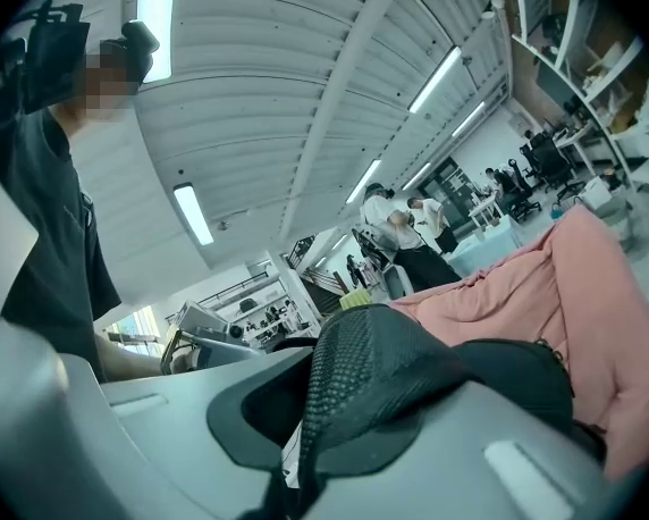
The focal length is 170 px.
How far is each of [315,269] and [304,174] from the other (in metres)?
3.66

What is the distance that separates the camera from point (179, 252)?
95.84 inches

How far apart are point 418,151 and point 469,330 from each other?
536.6 cm

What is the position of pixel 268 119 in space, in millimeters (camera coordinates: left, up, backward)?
(609, 1560, -1560)

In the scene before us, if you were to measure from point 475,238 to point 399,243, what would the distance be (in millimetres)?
826

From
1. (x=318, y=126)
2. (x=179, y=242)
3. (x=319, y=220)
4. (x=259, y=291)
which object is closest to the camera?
(x=318, y=126)

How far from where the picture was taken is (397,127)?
108.61 inches

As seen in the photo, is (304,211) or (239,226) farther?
(304,211)

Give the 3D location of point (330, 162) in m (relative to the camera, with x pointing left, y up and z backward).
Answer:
(-0.118, 1.731, -2.856)

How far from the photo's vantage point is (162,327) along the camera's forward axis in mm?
5515

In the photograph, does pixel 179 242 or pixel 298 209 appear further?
pixel 298 209

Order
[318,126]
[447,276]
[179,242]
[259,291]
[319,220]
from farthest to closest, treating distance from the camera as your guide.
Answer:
[319,220]
[259,291]
[179,242]
[318,126]
[447,276]

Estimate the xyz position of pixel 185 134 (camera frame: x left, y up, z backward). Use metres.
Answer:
(1.308, 1.210, -1.153)

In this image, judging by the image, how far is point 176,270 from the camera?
273.1cm

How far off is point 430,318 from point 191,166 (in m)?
2.37

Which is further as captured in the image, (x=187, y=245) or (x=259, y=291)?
(x=259, y=291)

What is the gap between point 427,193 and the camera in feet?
17.27

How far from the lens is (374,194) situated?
1.40 meters

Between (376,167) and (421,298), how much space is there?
123.49 inches

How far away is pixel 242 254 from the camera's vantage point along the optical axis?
3788 mm

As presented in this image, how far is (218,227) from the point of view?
222.5 centimetres

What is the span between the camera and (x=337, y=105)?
162.0 centimetres

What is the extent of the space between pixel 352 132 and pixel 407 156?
2.53 m
